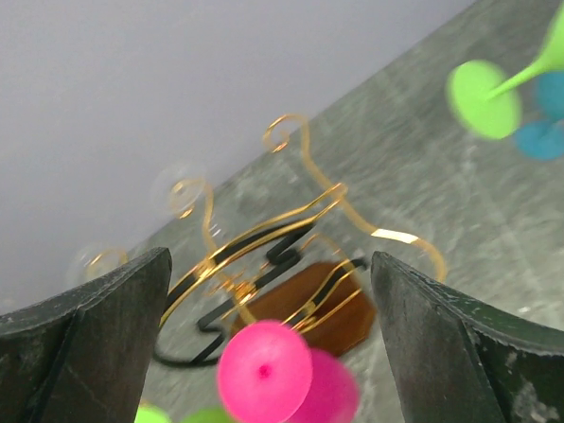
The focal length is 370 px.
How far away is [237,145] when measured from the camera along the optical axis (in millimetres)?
689

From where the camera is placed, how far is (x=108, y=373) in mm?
96

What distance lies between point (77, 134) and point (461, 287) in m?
0.581

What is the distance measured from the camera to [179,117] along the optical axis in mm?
581

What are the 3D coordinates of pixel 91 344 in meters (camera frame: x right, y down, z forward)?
(-0.046, 0.032, 0.087)

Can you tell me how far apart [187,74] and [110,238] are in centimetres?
33.7

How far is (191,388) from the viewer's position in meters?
0.568

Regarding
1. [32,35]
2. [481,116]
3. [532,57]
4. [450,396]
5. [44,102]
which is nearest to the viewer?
[450,396]

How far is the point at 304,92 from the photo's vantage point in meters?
0.689

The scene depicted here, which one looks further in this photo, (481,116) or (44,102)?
(44,102)

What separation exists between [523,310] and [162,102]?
583 millimetres

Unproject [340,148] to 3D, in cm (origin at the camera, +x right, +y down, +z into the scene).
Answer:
(10.8, -11.8, 69.3)

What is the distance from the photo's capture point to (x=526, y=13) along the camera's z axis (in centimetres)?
71.5

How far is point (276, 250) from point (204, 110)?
1.087ft

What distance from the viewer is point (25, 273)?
61.3 cm

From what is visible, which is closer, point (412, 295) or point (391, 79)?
point (412, 295)

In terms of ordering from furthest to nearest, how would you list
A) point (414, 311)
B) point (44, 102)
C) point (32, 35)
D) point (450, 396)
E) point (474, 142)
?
point (474, 142), point (44, 102), point (32, 35), point (414, 311), point (450, 396)

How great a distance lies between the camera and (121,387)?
0.104 metres

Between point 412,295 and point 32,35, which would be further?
point 32,35

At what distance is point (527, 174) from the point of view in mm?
575

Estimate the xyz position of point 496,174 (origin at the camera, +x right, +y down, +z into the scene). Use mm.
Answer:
(339, -58, 589)

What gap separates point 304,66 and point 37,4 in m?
0.399

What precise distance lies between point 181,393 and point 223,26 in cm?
55.1
